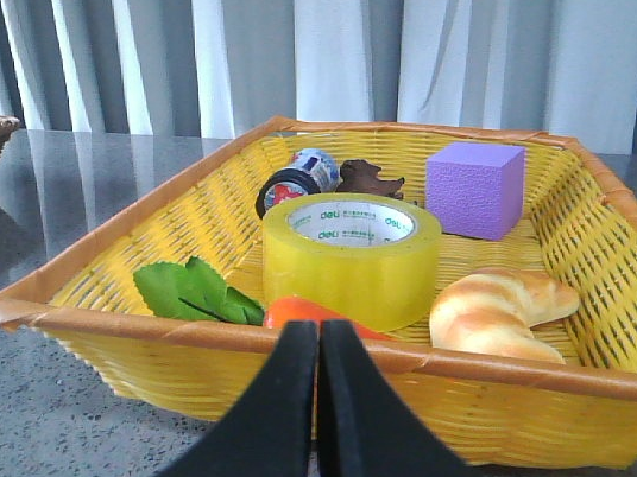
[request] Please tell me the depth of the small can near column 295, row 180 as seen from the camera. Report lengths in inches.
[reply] That's 17.5 inches.
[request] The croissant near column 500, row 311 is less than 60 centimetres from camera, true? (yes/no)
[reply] Yes.
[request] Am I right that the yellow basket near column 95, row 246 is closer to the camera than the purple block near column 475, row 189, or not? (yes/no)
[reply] Yes.
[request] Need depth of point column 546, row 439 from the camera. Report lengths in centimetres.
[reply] Depth: 22.6 centimetres.
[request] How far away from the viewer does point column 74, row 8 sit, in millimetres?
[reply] Looks like 772 millimetres.
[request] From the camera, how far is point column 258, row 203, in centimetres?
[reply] Somewhere near 45.4 centimetres.
